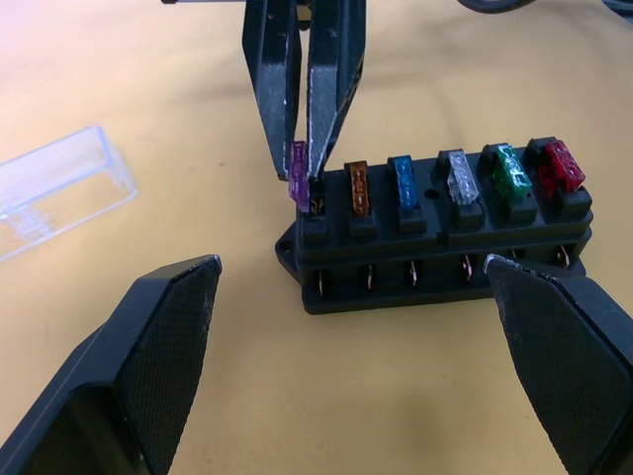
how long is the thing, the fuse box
10.0 centimetres.

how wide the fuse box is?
4.7 centimetres.

